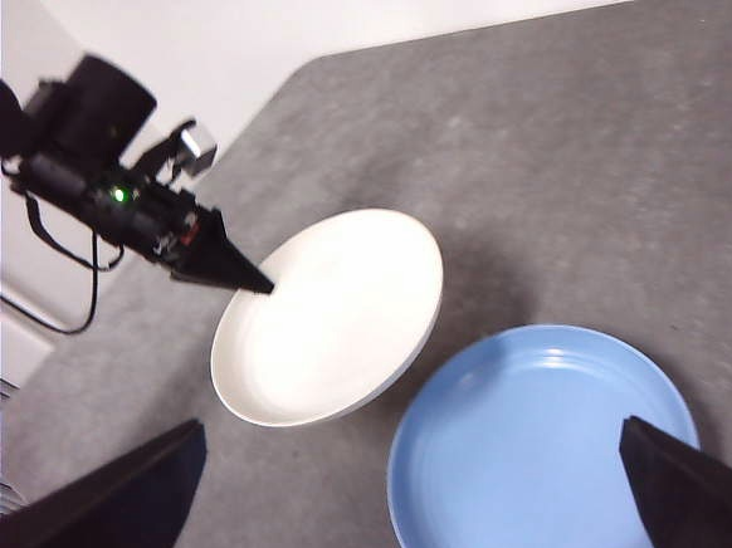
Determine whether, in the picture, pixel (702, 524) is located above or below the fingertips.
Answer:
Pixel (702, 524) appears below the fingertips in the picture.
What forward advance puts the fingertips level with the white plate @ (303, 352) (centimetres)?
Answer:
About 28 cm, forward only.
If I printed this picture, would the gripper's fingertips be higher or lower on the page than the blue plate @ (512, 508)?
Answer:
The gripper's fingertips are higher in the picture.
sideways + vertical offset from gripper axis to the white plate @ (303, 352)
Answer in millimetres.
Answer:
Move 83 mm left and 121 mm down.
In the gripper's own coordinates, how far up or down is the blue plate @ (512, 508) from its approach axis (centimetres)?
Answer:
You'd move 19 cm down.
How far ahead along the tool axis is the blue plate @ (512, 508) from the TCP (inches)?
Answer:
I'd say 7 in.
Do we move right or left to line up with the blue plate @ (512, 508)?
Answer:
right
